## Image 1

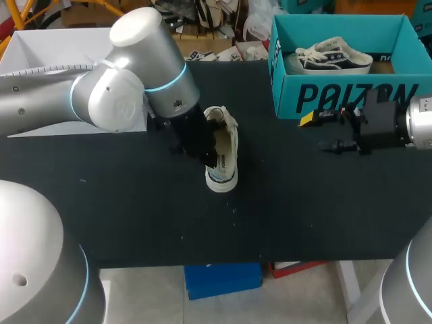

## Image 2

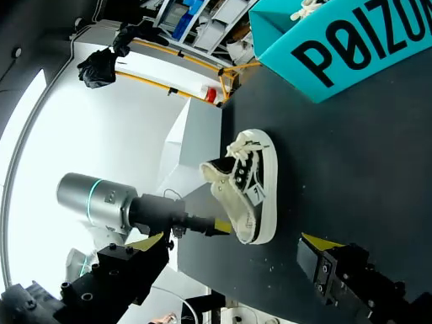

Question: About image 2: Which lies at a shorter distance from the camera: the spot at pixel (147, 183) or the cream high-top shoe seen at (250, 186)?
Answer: cream high-top shoe seen at (250, 186)

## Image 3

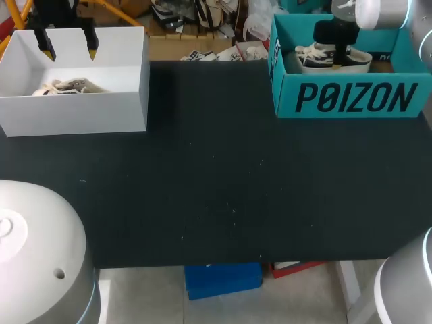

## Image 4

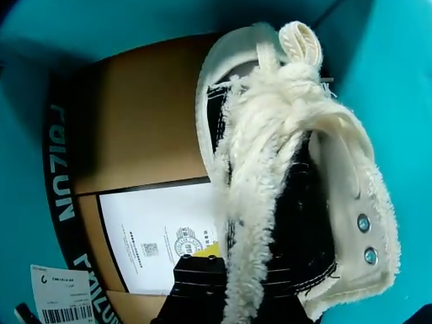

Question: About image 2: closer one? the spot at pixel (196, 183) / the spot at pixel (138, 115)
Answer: spot at pixel (196, 183)

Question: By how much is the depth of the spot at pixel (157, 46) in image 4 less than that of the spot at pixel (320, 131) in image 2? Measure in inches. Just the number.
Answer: 5.3

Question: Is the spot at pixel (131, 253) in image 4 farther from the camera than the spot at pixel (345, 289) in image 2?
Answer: yes

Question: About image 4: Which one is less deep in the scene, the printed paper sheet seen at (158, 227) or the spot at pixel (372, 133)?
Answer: spot at pixel (372, 133)

